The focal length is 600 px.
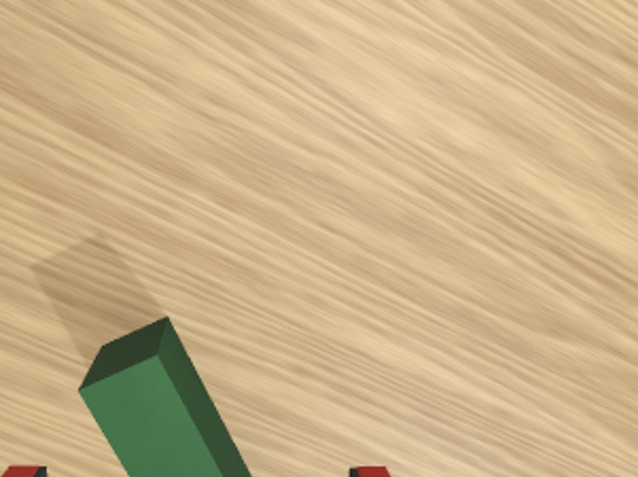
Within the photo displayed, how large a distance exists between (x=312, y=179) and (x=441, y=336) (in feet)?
0.364

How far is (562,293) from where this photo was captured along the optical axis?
0.335 meters

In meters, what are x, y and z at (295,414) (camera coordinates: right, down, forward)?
(-0.013, 0.098, 0.324)

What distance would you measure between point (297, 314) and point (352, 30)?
0.140 meters

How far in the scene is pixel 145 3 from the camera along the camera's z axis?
0.900 feet

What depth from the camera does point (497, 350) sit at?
335 mm

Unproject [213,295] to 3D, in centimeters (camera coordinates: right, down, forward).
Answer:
(-5.5, 3.0, 30.4)

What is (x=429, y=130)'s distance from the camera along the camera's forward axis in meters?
0.307

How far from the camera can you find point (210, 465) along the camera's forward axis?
26.1 cm

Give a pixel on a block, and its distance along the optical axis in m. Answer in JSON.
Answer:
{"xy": [174, 448], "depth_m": 0.257}

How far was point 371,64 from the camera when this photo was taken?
296 mm

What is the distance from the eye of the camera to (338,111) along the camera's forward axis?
11.71 inches

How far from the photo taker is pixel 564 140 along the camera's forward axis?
319 mm
